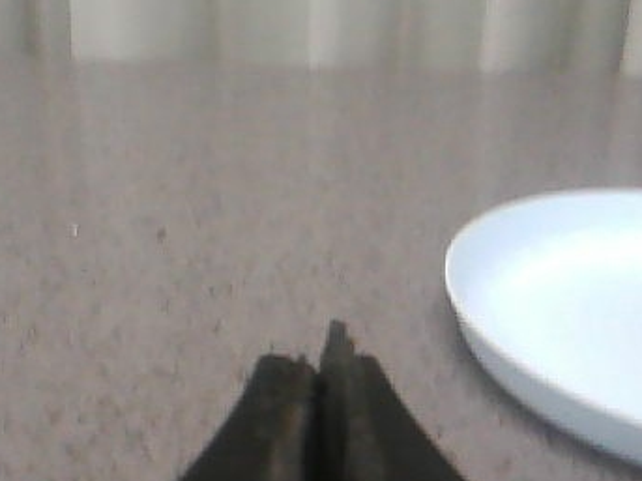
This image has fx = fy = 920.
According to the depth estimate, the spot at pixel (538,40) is 705 mm from the camera.
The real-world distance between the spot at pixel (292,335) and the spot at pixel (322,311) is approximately 21 mm.
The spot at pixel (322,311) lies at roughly 344 mm from the camera.
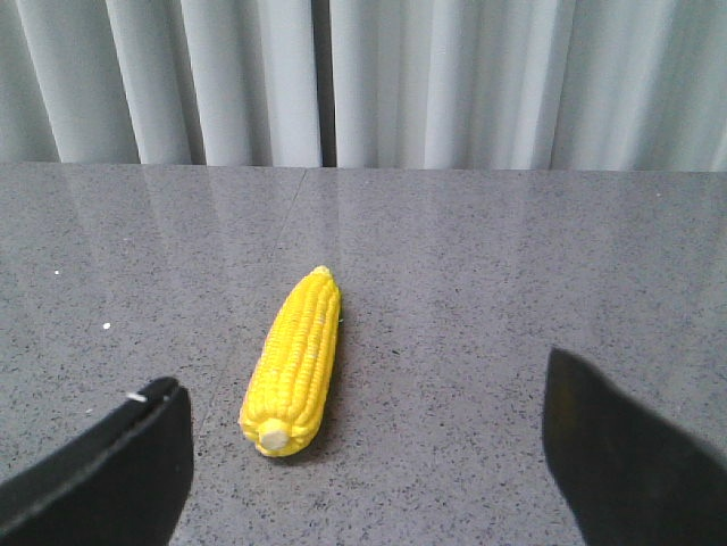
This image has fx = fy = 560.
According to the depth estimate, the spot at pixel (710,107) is 671 mm from the camera.
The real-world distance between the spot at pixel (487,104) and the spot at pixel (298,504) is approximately 545 mm.
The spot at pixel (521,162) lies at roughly 719 mm from the camera.
